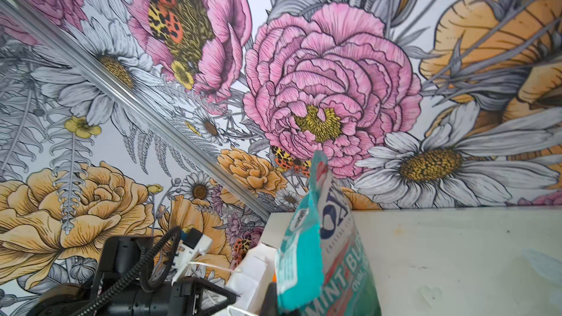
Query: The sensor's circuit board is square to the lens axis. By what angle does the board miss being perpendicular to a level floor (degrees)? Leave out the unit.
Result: 25
